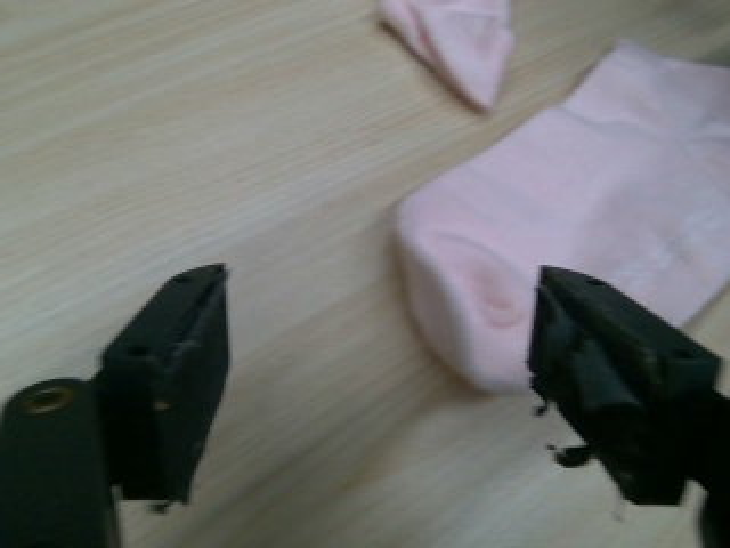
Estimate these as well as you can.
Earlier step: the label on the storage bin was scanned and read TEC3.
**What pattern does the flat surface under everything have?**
Pale wood grain

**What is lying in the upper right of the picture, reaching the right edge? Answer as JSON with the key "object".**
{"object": "pink fabric item"}

**Looking at this photo, what's the depth of the spot at (x=630, y=215)?**
6.5 inches

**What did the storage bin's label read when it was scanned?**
The storage bin's label read TEC3.

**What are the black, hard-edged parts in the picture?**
They are the jaws of a gripper.

